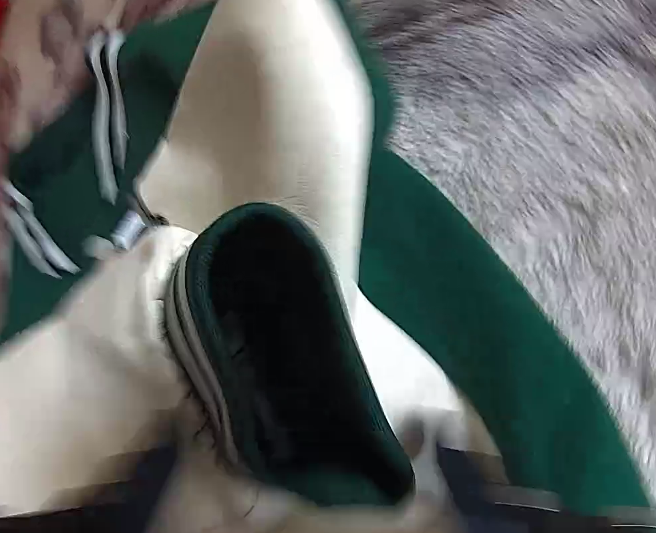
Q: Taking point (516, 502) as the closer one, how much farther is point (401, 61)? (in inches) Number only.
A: 3.9
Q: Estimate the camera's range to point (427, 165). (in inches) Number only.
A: 6.2
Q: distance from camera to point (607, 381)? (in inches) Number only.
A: 4.8
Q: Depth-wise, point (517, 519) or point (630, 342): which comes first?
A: point (517, 519)
